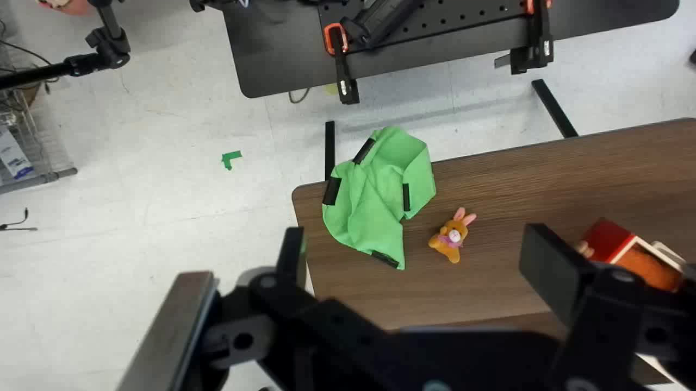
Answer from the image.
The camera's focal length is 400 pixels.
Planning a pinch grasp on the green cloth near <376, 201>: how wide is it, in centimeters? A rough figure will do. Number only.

16

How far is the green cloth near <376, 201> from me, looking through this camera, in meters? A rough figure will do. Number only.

0.66

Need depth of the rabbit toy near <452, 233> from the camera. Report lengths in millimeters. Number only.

646

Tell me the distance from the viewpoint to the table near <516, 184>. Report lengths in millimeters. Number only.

643

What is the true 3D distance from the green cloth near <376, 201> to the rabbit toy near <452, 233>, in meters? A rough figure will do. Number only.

0.13

